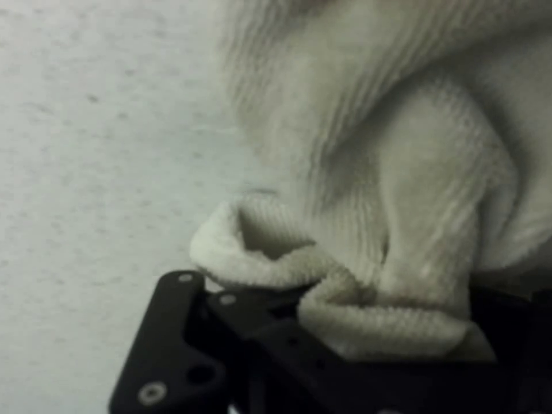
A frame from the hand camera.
Depth of the cloth near column 430, row 144 from the viewer?
Answer:
10.3 centimeters
Report the point-to-point distance between the cloth near column 430, row 144 and point column 158, row 149.
Answer:
8.3 centimeters
Where along the depth axis is point column 522, row 23, counting from the camera?
Answer:
9.6 centimeters
Would you say point column 416, row 93 lies more than 18 centimeters from where the camera is? Write 1 for yes and 0 for no.
Answer:
0
how far apart point column 389, row 379 and point column 454, row 335
Answer:
3.4 centimeters
Let me know the depth of point column 287, row 265.
Answer:
12.6 centimeters
Please determine whether point column 389, row 379 is closer to the camera than point column 57, row 290. Write 1 for yes and 0 for no.
Answer:
1
What's the depth to point column 454, row 335?
Answer:
10.7 centimeters
